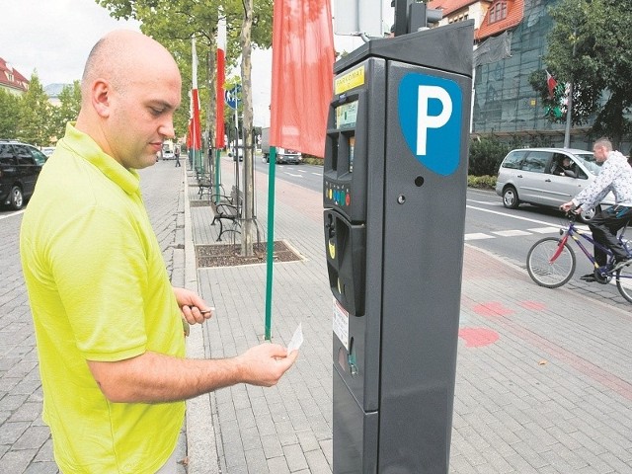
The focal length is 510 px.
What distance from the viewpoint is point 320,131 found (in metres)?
4.40

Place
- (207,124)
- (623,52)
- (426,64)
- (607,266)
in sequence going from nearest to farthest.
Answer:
(426,64) → (607,266) → (623,52) → (207,124)

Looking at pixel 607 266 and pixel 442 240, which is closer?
pixel 442 240

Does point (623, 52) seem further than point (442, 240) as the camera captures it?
Yes

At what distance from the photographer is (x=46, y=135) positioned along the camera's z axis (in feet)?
190

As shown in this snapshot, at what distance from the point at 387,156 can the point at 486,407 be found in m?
2.49

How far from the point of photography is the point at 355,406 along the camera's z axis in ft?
6.81

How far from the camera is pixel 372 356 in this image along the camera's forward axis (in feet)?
6.34

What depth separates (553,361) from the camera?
4305mm

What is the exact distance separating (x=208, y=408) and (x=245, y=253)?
188 inches

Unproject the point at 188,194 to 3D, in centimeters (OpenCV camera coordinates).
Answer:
(-475, -160, 1886)

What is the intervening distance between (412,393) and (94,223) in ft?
4.62

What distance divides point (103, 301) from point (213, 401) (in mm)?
2710

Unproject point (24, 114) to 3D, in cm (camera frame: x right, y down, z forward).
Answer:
(-3196, -1347, 5559)

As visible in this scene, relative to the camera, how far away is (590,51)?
16922 mm

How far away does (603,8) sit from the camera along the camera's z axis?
628 inches

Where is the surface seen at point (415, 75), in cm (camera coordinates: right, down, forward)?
(35, -57, 179)

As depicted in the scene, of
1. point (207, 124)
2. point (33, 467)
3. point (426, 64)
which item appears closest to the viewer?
point (426, 64)

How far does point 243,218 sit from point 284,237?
1734 mm

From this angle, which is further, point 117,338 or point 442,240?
point 442,240

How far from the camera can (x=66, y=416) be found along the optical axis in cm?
141

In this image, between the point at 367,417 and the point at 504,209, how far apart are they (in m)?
13.8

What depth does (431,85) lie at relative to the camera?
182 centimetres
